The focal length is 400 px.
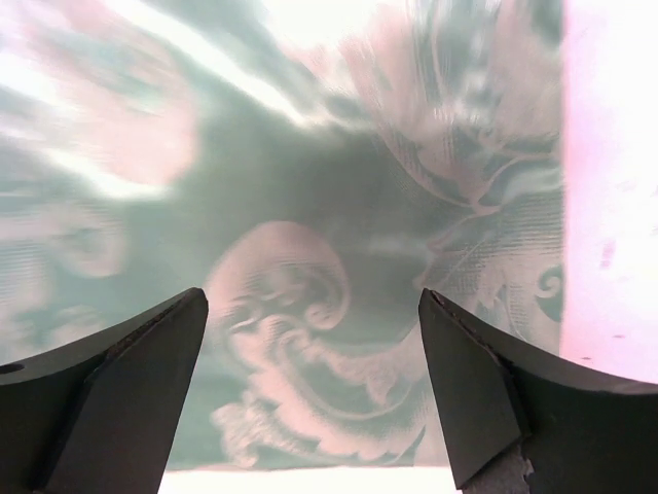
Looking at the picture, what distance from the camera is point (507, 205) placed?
201 millimetres

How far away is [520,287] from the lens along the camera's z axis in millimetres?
222

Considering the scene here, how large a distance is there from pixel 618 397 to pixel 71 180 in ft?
0.812

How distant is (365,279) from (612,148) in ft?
0.446

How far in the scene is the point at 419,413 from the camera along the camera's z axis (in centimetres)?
27.2

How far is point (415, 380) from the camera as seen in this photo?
259 millimetres

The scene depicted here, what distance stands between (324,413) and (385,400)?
0.043m

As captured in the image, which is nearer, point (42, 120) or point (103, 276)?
point (42, 120)

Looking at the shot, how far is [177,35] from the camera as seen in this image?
180 mm

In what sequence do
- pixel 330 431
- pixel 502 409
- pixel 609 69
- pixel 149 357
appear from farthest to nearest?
pixel 330 431
pixel 609 69
pixel 149 357
pixel 502 409

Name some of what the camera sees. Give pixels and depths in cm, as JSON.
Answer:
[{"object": "mat", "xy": [308, 206], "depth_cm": 21.2}]

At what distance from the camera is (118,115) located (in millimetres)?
197

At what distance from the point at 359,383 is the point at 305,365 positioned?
37mm

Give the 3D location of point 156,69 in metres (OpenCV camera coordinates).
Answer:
(-0.081, -0.086, 0.188)

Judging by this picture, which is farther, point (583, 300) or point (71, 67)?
point (583, 300)

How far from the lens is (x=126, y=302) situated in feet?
0.816

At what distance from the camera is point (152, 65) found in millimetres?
187

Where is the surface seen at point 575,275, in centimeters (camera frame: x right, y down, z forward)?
(13.4, 1.2, 21.8)
